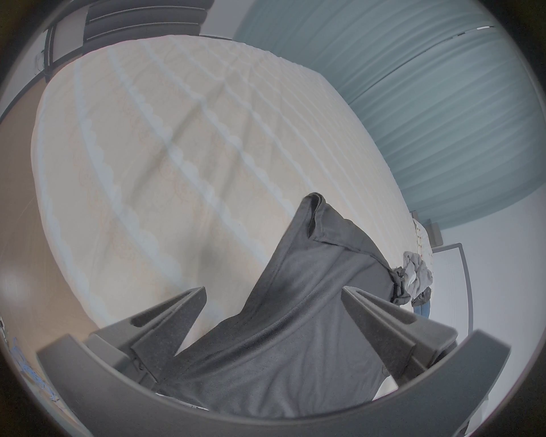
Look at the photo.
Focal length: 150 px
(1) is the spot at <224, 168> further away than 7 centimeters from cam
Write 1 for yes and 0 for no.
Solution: 1
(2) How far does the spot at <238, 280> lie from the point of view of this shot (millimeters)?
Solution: 139 millimeters
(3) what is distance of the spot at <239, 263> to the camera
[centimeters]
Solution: 14.5 centimeters
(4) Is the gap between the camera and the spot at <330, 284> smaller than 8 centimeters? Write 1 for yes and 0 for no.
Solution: 0
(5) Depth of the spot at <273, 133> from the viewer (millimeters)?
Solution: 228 millimeters
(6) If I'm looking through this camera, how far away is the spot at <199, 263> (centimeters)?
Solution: 12.4 centimeters
